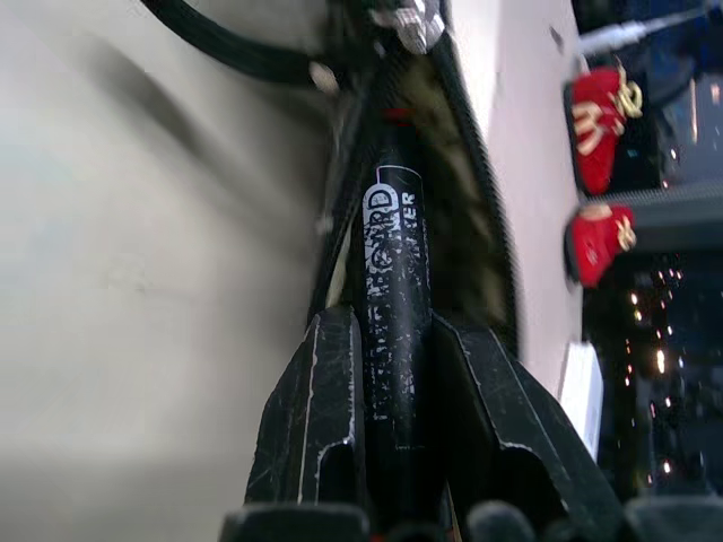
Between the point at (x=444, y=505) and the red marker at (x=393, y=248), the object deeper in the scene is the red marker at (x=393, y=248).
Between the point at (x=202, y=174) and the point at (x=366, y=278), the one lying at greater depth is the point at (x=202, y=174).
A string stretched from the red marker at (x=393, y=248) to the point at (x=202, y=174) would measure 67 mm.
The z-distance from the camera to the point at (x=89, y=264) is 105 mm.
